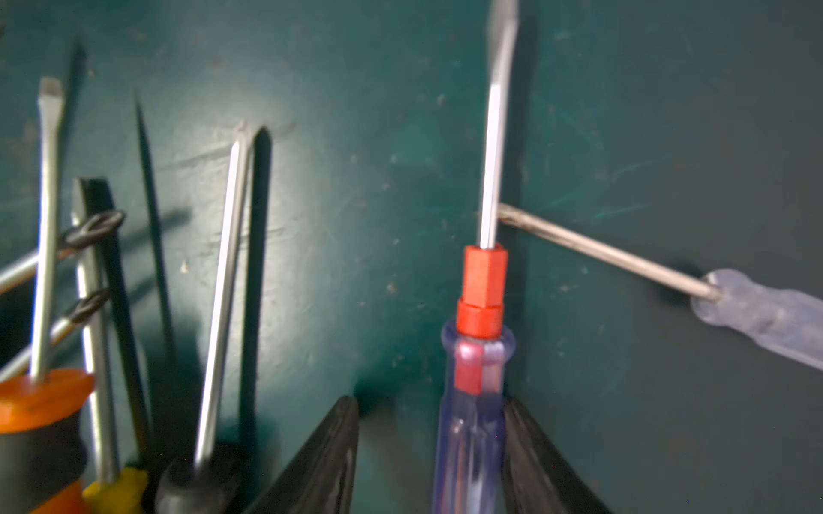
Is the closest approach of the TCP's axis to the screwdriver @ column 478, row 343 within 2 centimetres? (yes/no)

no

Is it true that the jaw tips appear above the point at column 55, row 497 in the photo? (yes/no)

yes

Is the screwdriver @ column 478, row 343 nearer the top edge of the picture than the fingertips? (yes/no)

yes

